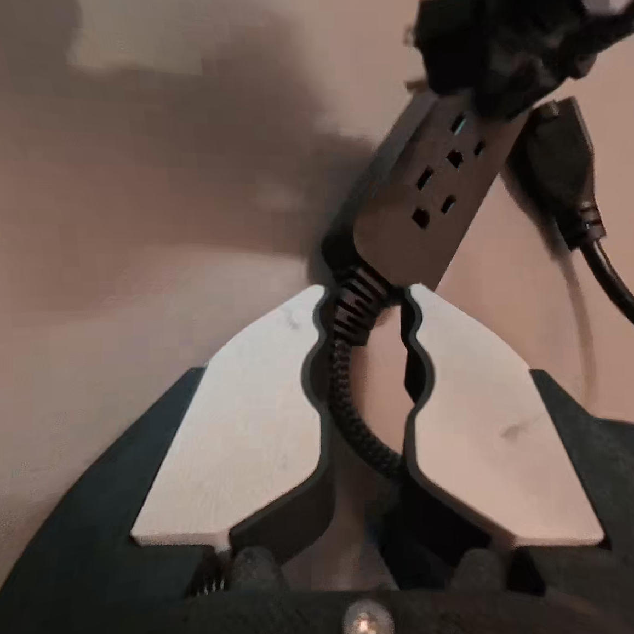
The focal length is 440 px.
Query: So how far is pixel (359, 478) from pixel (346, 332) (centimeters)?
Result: 5.4 centimeters
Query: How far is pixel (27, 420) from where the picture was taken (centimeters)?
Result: 13.4 centimeters
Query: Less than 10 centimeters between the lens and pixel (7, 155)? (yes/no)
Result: no
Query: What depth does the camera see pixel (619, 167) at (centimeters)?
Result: 21.8 centimeters
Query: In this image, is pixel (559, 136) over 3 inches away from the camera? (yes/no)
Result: yes
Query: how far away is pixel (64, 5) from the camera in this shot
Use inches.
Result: 6.1 inches
